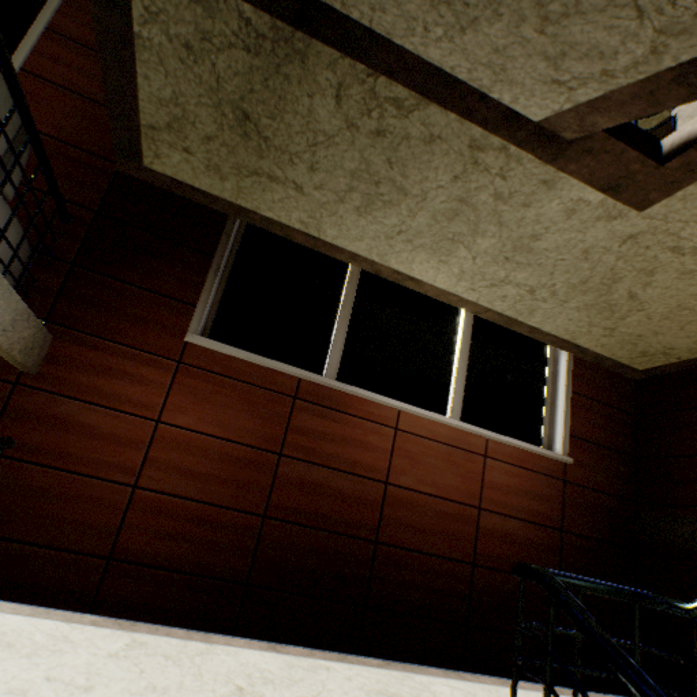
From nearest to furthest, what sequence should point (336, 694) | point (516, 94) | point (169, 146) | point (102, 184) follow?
point (516, 94), point (336, 694), point (169, 146), point (102, 184)

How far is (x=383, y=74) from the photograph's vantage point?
98.5 inches

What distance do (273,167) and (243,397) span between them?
1.82 metres

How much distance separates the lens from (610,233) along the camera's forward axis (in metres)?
3.29

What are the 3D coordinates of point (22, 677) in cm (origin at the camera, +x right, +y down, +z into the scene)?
(-147, 148, 183)

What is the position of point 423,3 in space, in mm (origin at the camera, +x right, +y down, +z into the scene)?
(308, -1444, 1915)

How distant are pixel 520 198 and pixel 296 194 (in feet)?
5.49

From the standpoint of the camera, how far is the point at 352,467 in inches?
149

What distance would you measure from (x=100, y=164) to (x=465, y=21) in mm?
3128

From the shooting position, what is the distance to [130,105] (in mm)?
3035

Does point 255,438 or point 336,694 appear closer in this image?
point 336,694

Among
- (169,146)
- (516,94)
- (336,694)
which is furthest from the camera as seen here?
(169,146)

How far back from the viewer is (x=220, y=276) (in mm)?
3922

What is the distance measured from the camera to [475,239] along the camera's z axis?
364 centimetres

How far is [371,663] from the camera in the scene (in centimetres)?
327

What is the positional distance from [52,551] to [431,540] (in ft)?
9.76

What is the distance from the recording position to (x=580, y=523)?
456 cm

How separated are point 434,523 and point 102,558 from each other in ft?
8.86

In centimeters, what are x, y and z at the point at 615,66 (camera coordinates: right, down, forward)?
(107, -113, 187)

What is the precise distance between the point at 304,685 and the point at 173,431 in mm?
1926

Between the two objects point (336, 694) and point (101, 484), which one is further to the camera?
point (101, 484)

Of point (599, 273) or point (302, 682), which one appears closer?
point (302, 682)

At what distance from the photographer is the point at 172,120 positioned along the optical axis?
3088 millimetres
